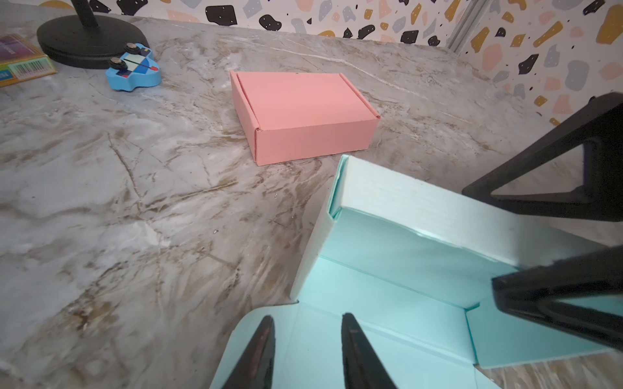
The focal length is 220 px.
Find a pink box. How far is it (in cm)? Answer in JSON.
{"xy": [306, 115], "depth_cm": 23.4}
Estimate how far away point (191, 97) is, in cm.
27.9
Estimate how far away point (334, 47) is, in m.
0.469
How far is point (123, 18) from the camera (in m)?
0.361
